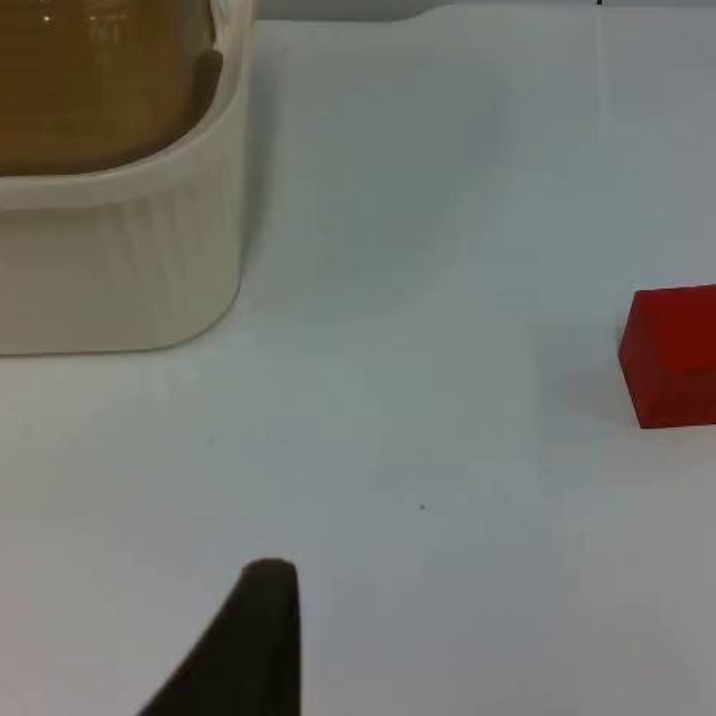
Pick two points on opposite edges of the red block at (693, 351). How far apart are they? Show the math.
Physical size: about 6.6 cm
Edges: (688, 287), (699, 424)
Size in the image = sqrt((699 - 688)^2 + (424 - 287)^2) = 137 px
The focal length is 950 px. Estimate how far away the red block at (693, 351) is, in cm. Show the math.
Depth = focal length * physical size / size in the image = 950 * 6.6 / 137 = 45.8 cm
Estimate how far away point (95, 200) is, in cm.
41.1
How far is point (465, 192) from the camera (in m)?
0.589
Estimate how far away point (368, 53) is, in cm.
69.5
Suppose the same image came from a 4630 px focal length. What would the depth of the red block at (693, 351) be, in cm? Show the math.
Depth = focal length * physical size / size in the image = 4630 * 6.6 / 137 = 223.1 cm
